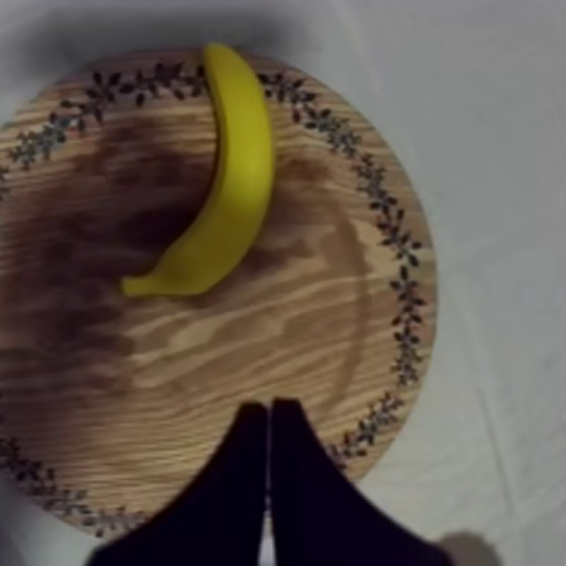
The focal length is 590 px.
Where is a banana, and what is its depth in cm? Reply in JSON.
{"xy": [206, 252], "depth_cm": 31.3}
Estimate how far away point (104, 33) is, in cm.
30.9
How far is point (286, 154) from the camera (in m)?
0.343
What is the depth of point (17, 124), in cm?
29.3
